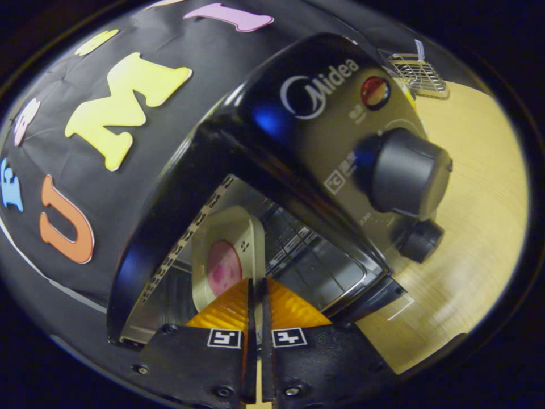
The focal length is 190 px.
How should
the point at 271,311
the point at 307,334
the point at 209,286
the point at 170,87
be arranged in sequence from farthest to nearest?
the point at 170,87 > the point at 209,286 > the point at 271,311 > the point at 307,334

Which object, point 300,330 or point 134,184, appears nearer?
point 300,330

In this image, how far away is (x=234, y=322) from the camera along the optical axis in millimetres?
77

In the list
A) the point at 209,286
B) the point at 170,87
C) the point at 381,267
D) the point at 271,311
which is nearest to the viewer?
the point at 271,311

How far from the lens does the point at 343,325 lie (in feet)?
0.210

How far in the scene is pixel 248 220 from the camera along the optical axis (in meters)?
0.158

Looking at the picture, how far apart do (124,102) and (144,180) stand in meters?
0.247

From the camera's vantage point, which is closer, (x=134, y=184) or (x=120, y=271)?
(x=120, y=271)

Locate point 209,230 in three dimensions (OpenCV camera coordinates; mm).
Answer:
(-73, 35, 204)

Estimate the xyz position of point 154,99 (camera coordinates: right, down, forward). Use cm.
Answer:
(-27.1, -28.9, 30.1)

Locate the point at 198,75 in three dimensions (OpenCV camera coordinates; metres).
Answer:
(-0.162, -0.352, 0.305)

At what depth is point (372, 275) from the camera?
0.132 m

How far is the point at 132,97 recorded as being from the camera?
27.1 centimetres

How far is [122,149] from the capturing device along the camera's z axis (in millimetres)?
331

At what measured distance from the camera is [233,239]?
0.171 meters

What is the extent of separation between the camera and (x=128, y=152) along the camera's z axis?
34.2 cm

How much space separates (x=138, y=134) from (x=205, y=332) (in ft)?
1.602

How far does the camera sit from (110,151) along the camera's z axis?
31.3 cm

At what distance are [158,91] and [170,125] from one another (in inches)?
4.39

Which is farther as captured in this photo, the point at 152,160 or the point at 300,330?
the point at 152,160

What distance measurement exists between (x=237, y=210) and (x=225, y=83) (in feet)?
1.273

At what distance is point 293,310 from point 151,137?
485 mm

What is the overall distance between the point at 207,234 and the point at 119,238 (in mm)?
398
